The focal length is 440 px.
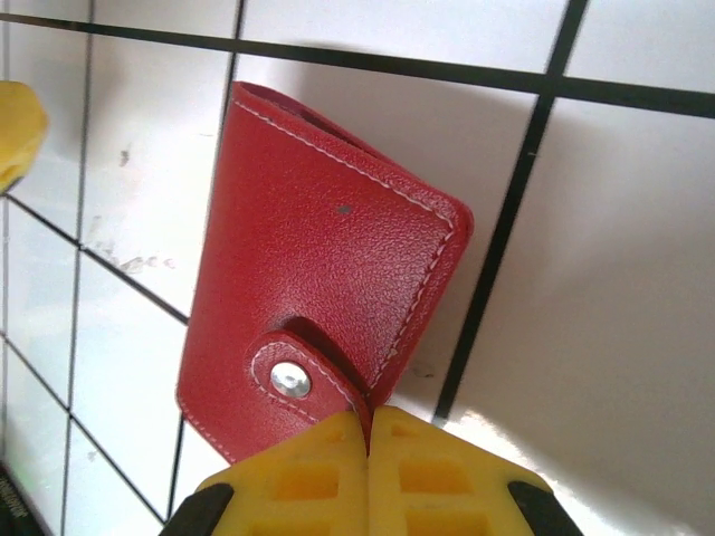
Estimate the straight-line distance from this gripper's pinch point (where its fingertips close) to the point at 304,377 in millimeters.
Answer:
18

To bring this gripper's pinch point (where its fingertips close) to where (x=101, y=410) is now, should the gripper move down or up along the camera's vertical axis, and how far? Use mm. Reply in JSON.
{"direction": "down", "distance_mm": 36}

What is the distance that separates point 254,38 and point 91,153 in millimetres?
116

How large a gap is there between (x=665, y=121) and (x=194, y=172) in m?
0.139

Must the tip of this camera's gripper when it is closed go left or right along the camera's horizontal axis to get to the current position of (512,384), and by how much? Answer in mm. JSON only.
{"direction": "right", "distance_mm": 33}

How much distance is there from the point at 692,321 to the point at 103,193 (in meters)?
0.218

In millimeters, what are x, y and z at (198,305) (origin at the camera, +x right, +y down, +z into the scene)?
(-43, 9, 120)

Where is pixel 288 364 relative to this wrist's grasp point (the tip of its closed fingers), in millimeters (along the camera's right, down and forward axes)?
(-17, -14, 3)

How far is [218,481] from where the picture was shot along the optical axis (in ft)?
0.211

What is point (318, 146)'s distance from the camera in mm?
85

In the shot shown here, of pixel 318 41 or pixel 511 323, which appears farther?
pixel 318 41

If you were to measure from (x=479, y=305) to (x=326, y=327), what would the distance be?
0.119ft

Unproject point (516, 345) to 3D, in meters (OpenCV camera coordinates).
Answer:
(0.035, 0.016, 0.097)

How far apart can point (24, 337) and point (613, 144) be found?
1.097 ft

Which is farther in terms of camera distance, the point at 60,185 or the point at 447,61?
the point at 60,185

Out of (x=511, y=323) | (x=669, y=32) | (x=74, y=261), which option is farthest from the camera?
(x=74, y=261)

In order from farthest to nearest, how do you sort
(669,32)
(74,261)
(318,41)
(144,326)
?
(74,261) > (144,326) > (318,41) > (669,32)

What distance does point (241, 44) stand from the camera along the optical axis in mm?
138

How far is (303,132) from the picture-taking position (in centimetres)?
8.7

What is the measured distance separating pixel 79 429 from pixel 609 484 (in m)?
0.260

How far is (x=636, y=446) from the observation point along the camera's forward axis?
0.086 m

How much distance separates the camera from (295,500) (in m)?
0.059

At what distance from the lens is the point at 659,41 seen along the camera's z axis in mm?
77

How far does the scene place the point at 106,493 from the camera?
9.03 inches

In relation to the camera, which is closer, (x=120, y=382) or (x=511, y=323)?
(x=511, y=323)

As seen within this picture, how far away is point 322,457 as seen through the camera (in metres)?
0.071

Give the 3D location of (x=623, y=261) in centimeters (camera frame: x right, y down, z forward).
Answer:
(5.1, -0.2, 8.4)
